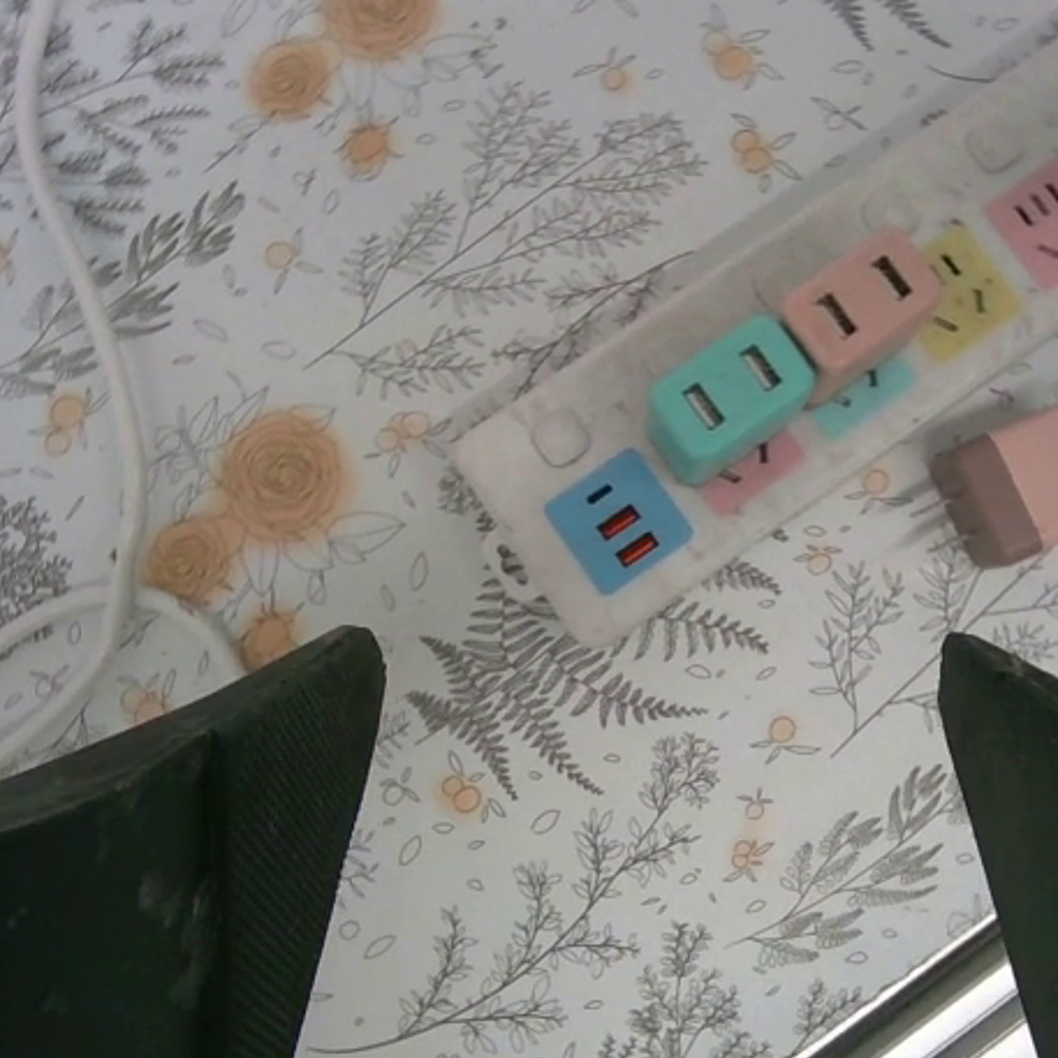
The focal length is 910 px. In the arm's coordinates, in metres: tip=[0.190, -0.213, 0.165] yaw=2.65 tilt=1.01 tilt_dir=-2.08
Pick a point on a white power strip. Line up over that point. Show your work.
White power strip: at (515, 452)
Spot straight below the gripper: (649, 657)
Error right in the image ~ -0.041 m
Error up in the image ~ 0.062 m
Image right, in the arm's axes = (cos(yaw), sin(yaw)) = (cos(2.65), sin(2.65)) = (-0.882, 0.472)
Image up, in the arm's axes = (-sin(yaw), cos(yaw)) = (-0.472, -0.882)
Move = error right * image right + error up * image up = -0.041 * (-0.882, 0.472) + 0.062 * (-0.472, -0.882) = (0.007, -0.074) m
Target = tip + move = (0.190, -0.213) + (0.007, -0.074) = (0.197, -0.287) m
Length of the move = sqrt(0.007**2 + (-0.074)**2) = 0.074 m
Lined up before the move (within 0.02 m)? 0.074 >= 0.02, so no
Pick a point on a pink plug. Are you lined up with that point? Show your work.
Pink plug: at (860, 313)
Spot straight below the gripper: (649, 657)
Error right in the image ~ 0.054 m
Error up in the image ~ 0.088 m
Image right, in the arm's axes = (cos(yaw), sin(yaw)) = (cos(2.65), sin(2.65)) = (-0.882, 0.472)
Image up, in the arm's axes = (-sin(yaw), cos(yaw)) = (-0.472, -0.882)
Move = error right * image right + error up * image up = 0.054 * (-0.882, 0.472) + 0.088 * (-0.472, -0.882) = (-0.089, -0.052) m
Target = tip + move = (0.190, -0.213) + (-0.089, -0.052) = (0.101, -0.265) m
Length of the move = sqrt((-0.089)**2 + (-0.052)**2) = 0.103 m
Lined up (within 0.02 m)? 0.103 >= 0.02, so no
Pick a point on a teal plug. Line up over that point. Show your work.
Teal plug: at (725, 397)
Spot straight below the gripper: (649, 657)
Error right in the image ~ 0.019 m
Error up in the image ~ 0.066 m
Image right, in the arm's axes = (cos(yaw), sin(yaw)) = (cos(2.65), sin(2.65)) = (-0.882, 0.472)
Image up, in the arm's axes = (-sin(yaw), cos(yaw)) = (-0.472, -0.882)
Move = error right * image right + error up * image up = 0.019 * (-0.882, 0.472) + 0.066 * (-0.472, -0.882) = (-0.048, -0.049) m
Target = tip + move = (0.190, -0.213) + (-0.048, -0.049) = (0.142, -0.262) m
Length of the move = sqrt((-0.048)**2 + (-0.049)**2) = 0.069 m
Lined up before the move (within 0.02 m)? 0.069 >= 0.02, so no
